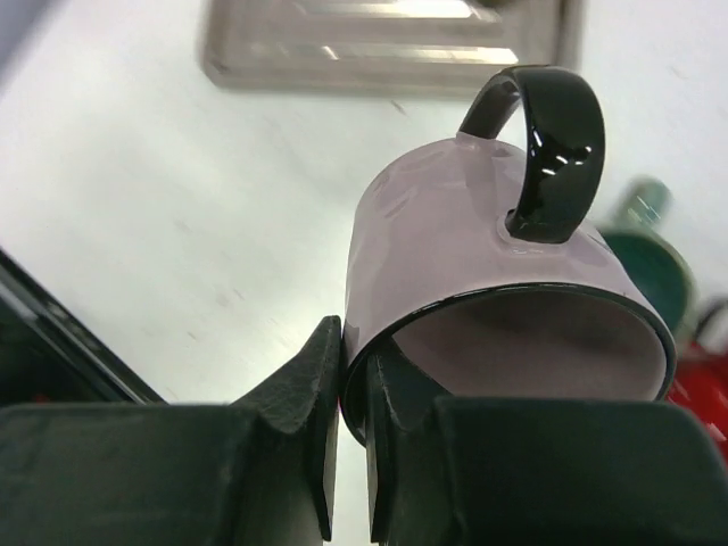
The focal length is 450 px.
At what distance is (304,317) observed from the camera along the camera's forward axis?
398 mm

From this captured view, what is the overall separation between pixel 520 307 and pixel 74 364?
1.405 feet

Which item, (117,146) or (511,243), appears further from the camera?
(117,146)

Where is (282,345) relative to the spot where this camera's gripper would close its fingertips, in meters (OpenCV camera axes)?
(-0.067, 0.047, 0.250)

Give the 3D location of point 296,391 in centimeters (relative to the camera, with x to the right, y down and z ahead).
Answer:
(-1.2, 2.2, 8.4)

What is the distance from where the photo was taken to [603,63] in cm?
37.2

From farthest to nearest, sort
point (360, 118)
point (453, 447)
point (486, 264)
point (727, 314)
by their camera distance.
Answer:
point (360, 118)
point (727, 314)
point (486, 264)
point (453, 447)

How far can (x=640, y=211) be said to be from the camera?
291mm

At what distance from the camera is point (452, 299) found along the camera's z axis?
10.2cm

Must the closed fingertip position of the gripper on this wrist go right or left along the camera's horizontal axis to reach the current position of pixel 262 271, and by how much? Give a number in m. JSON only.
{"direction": "left", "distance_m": 0.088}

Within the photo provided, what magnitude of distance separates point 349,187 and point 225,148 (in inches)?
5.13

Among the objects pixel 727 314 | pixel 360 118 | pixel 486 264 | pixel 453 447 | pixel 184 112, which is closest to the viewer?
pixel 453 447

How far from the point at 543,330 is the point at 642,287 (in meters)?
0.194

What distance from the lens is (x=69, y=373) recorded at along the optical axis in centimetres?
42.7

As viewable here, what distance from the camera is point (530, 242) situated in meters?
0.107

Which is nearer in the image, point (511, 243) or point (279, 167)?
point (511, 243)

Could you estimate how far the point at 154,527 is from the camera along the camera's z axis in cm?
2.8

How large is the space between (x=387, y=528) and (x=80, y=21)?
596 mm

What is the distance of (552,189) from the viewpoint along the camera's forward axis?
9.6 cm

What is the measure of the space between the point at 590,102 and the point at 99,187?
48.0 centimetres

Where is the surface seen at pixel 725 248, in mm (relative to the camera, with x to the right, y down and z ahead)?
(280, -18, 341)

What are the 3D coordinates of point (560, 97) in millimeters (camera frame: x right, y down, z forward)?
(43, -38, 96)

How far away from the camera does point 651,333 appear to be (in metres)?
0.119

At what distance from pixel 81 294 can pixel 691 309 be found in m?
0.511

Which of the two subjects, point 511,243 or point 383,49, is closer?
point 511,243

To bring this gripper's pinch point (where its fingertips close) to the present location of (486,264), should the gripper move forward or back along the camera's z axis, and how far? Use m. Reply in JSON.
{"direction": "back", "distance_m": 0.043}

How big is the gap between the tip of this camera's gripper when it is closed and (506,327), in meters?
0.067
